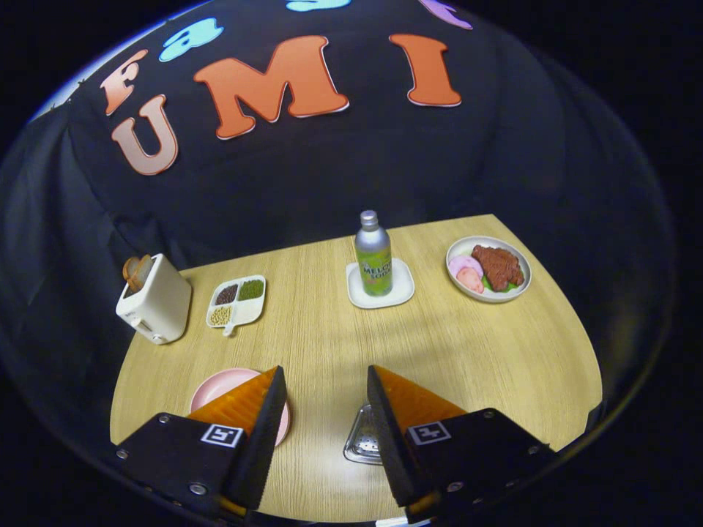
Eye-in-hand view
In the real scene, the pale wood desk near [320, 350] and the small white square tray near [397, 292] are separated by two hundred three millimetres, point to point.
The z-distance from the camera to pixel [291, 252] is six hundred eighty-nine millimetres.
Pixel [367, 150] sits five hundred sixty-one millimetres from the camera.
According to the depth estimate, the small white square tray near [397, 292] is four hundred eighty-four millimetres from the camera.
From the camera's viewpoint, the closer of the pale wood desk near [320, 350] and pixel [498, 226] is the pale wood desk near [320, 350].
